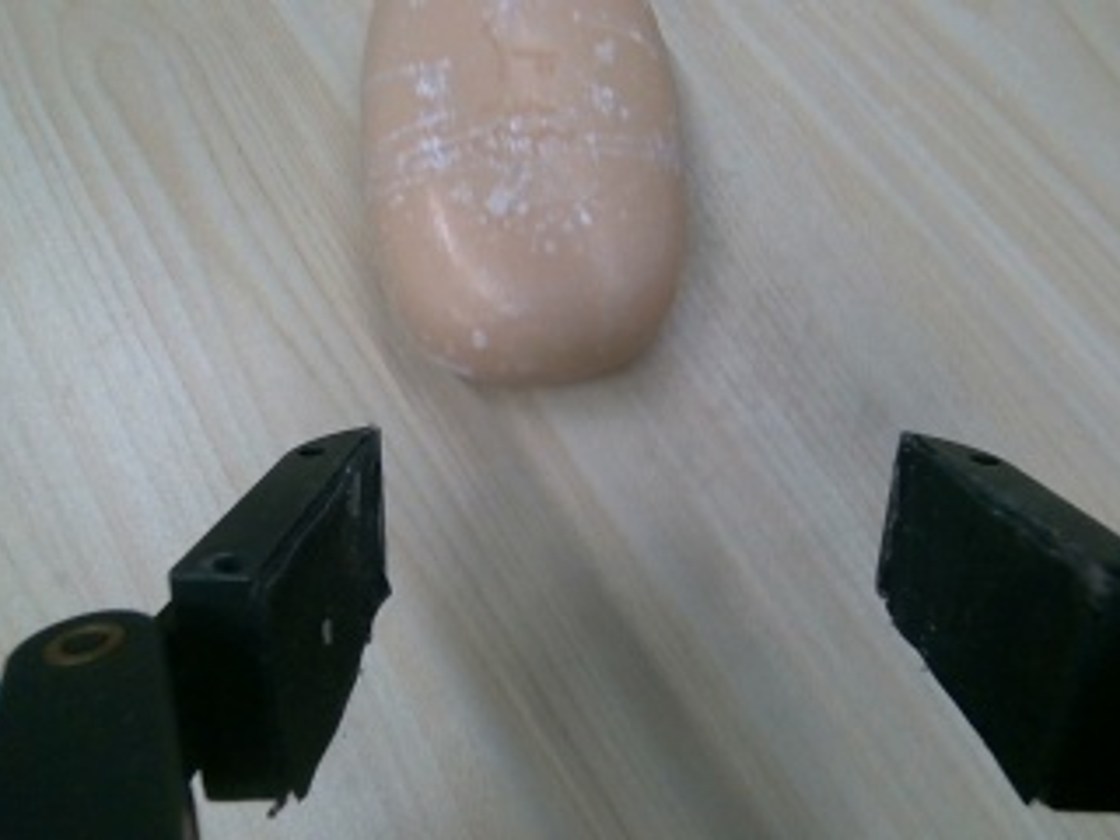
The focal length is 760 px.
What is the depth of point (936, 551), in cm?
8.6
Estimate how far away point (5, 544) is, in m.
0.140
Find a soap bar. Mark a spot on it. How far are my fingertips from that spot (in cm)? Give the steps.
Where the fingertips would meet: at (619, 463), depth ≈ 11.2 cm
Soap bar: at (519, 99), depth ≈ 12.9 cm
Forward = object depth - fingertip depth = 12.9 - 11.2 = 1.7 cm
Right of the fingertips ≈ -1.5 cm
Down from the fingertips ≈ -6.1 cm
Distance = √(forward² + right² + down²) = √(1.7² + (-1.5)² + (-6.1)²) = 6.5 cm
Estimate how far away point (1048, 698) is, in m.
0.069
